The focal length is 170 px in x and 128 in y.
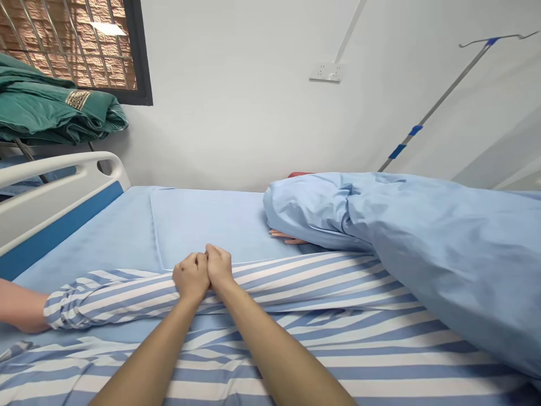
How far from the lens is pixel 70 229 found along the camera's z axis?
0.400 m

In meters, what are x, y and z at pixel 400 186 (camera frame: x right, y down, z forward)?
(0.268, -0.049, 0.484)

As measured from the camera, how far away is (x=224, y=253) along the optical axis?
1.167 feet

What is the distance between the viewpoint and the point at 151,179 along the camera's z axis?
1036 millimetres

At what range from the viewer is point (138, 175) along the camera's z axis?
101.9cm

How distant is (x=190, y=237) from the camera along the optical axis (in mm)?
539

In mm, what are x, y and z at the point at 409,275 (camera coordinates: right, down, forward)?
(222, 163, 380)

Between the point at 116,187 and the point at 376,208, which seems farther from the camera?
the point at 116,187

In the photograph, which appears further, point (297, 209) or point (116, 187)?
point (116, 187)

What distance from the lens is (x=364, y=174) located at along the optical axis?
2.061 feet

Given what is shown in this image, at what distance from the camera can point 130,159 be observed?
0.974 meters

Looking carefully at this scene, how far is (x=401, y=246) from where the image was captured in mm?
377

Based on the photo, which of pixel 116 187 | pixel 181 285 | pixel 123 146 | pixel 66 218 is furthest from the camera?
pixel 123 146

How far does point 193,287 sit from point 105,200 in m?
0.644

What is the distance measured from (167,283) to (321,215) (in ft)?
1.379

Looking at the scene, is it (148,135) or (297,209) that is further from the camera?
(148,135)

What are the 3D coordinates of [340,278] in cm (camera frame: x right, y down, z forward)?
(13.8, 21.2, 43.2)

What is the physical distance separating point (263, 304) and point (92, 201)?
699mm

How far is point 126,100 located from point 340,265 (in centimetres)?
142.6

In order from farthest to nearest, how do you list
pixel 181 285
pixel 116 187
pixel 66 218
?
pixel 116 187 > pixel 66 218 > pixel 181 285

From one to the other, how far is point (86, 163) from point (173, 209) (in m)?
0.363

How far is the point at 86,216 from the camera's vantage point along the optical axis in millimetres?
460

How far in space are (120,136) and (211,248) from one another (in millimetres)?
1238
